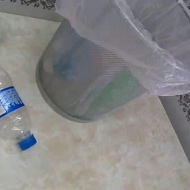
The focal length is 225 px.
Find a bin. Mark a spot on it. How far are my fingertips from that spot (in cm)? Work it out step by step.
Where the fingertips would meet: at (102, 178), depth ≈ 9.4 cm
Bin: at (87, 89), depth ≈ 41.8 cm
Forward = object depth - fingertip depth = 41.8 - 9.4 = 32.4 cm
Right of the fingertips ≈ -2.5 cm
Down from the fingertips ≈ -4.8 cm
Distance = sqrt(forward^2 + right^2 + down^2) = sqrt(32.4^2 + (-2.5)^2 + (-4.8)^2) = 32.8 cm
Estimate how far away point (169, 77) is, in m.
0.321
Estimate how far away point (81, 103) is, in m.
0.457
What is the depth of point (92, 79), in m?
0.395
